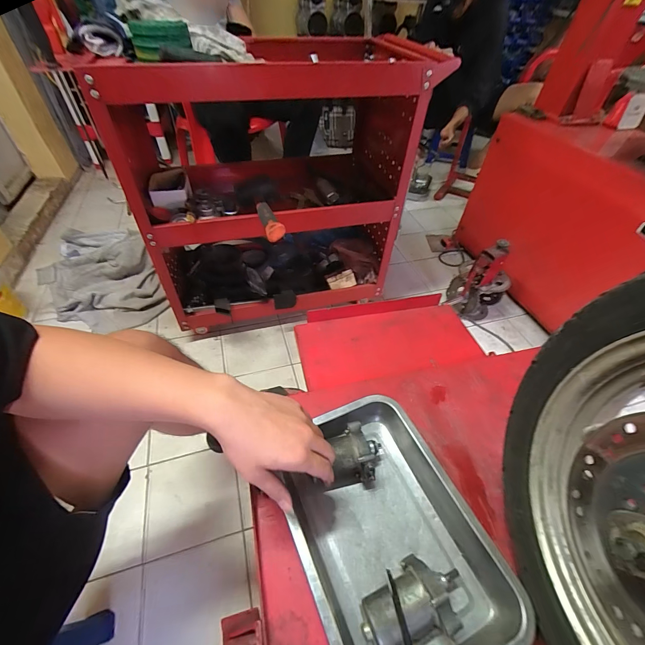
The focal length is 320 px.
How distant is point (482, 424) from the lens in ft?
1.691

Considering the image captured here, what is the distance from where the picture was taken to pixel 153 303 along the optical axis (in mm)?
1103

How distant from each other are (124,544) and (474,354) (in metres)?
0.808

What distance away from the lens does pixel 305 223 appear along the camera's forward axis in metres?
0.833

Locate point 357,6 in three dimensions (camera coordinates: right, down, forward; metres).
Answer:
(0.193, -1.746, 1.791)

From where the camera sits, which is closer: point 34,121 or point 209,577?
point 209,577

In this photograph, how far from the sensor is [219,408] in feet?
1.020

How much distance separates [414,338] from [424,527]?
0.337 metres

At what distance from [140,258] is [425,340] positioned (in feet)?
3.393

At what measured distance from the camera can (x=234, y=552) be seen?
2.130 feet

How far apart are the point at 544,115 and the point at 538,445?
111.3cm

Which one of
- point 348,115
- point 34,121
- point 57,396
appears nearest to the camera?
point 57,396

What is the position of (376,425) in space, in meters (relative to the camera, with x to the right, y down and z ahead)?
(0.086, 0.164, 0.504)

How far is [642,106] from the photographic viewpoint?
0.944m

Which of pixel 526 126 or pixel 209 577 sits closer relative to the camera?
pixel 209 577

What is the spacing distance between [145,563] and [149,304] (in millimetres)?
758

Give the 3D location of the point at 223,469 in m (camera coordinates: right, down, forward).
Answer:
(-0.237, 0.354, 0.769)

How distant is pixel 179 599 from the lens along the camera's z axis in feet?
1.969

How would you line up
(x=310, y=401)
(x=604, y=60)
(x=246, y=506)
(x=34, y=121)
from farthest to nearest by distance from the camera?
(x=34, y=121)
(x=604, y=60)
(x=246, y=506)
(x=310, y=401)

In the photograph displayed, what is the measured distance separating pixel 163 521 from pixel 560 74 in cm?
162.1

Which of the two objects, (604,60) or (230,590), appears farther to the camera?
(604,60)

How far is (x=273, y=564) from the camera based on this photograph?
1.275ft

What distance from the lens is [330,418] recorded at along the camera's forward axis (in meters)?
0.472
